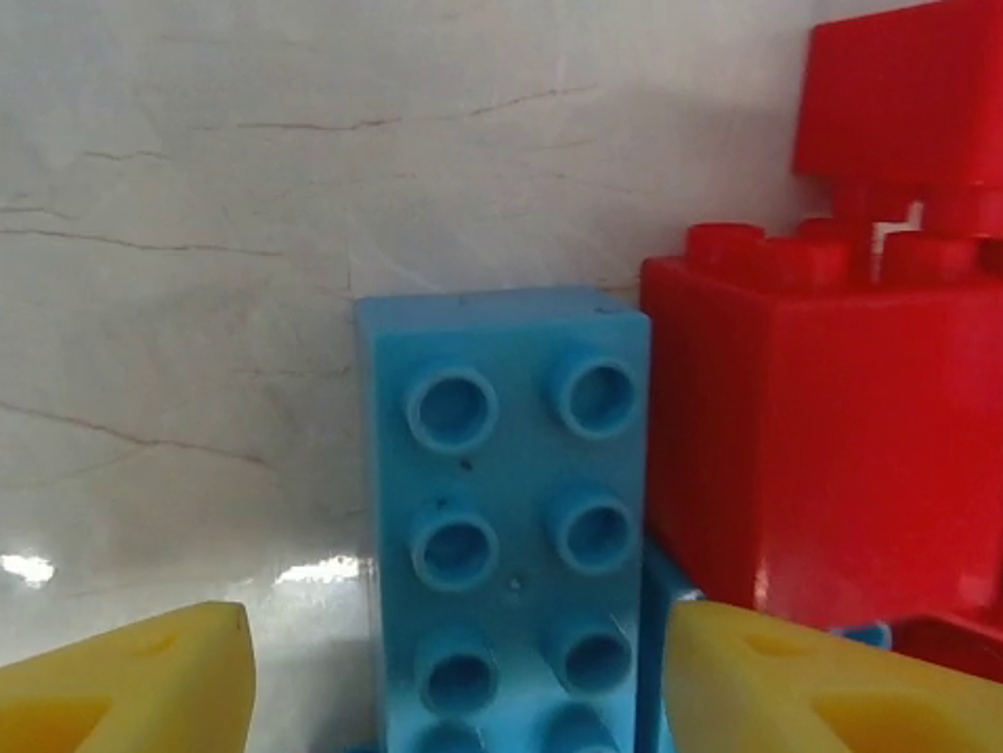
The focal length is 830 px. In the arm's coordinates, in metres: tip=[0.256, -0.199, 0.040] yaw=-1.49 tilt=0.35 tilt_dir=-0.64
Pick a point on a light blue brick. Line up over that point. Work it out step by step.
Light blue brick: pixel (506, 544)
Going straight down, the gripper lands at: (458, 645)
Gap right in the picture ≈ 0.006 m
Gap up in the picture ≈ 0.012 m
Picture right, in the arm's axes = (cos(yaw), sin(yaw)) = (cos(-1.49), sin(-1.49)) = (0.081, -0.997)
Picture up, in the arm's axes = (-sin(yaw), cos(yaw)) = (0.997, 0.081)
Move = gap right × picture right + gap up × picture up = 0.006 × (0.081, -0.997) + 0.012 × (0.997, 0.081) = (0.012, -0.005) m
New position = tip + move = (0.256, -0.199) + (0.012, -0.005) = (0.268, -0.204) m
Length of the move = √(0.012² + (-0.005)²) = 0.013 m
Lined up already (within 0.02 m)? 0.013 < 0.02, so yes
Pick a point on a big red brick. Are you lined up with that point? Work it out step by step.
Big red brick: pixel (842, 437)
Going straight down, the gripper lands at: (458, 645)
Gap right in the picture ≈ 0.039 m
Gap up in the picture ≈ 0.025 m
Picture right, in the arm's axes = (cos(yaw), sin(yaw)) = (cos(-1.49), sin(-1.49)) = (0.081, -0.997)
Picture up, in the arm's axes = (-sin(yaw), cos(yaw)) = (0.997, 0.081)
Move = gap right × picture right + gap up × picture up = 0.039 × (0.081, -0.997) + 0.025 × (0.997, 0.081) = (0.028, -0.037) m
New position = tip + move = (0.256, -0.199) + (0.028, -0.037) = (0.284, -0.236) m
Length of the move = √(0.028² + (-0.037)²) = 0.046 m
Lined up (within 0.02 m)? 0.046 ≥ 0.02, so no
